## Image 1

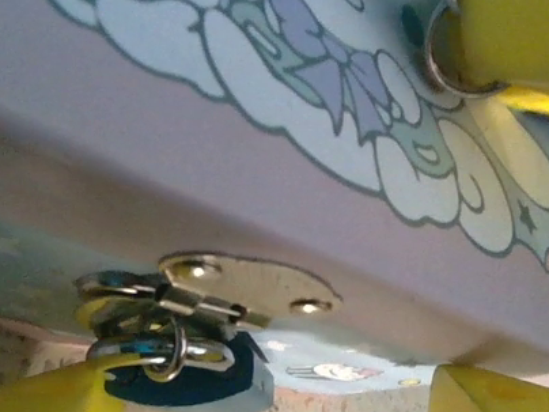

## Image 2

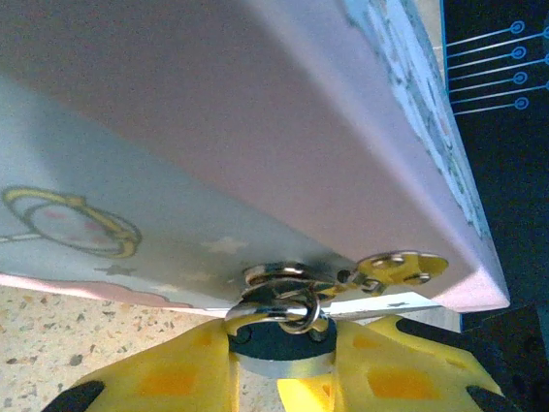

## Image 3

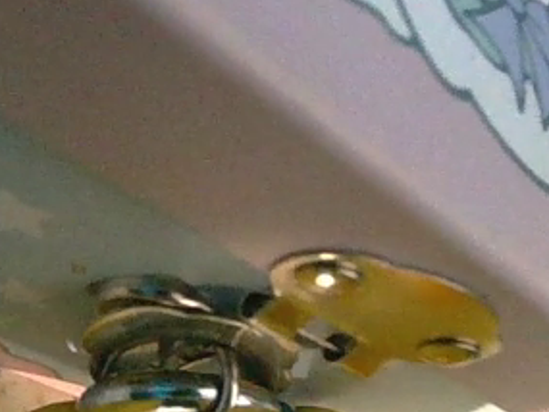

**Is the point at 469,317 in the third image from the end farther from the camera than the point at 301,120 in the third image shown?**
yes

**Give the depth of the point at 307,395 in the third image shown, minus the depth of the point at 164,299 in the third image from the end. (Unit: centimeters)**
2.9 cm

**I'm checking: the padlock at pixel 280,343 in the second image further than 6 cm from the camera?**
yes

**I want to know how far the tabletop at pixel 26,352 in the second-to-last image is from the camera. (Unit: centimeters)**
10.2 cm

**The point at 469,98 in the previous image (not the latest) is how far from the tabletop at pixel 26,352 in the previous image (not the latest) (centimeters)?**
64.5 cm

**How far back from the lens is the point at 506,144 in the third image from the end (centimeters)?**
8.8 cm

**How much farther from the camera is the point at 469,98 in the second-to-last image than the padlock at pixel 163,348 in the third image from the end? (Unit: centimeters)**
51.0 cm

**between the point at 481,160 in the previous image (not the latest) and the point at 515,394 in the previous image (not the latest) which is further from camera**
the point at 481,160 in the previous image (not the latest)

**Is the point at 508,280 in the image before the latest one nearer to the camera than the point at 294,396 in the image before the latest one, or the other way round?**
the point at 294,396 in the image before the latest one

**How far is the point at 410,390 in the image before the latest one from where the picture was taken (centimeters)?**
6.7 cm

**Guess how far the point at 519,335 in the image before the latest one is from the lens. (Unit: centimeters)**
14.1 cm

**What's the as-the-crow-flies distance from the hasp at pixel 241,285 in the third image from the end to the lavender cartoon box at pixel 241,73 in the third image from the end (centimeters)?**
2.3 cm

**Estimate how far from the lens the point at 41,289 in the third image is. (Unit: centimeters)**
7.2 cm

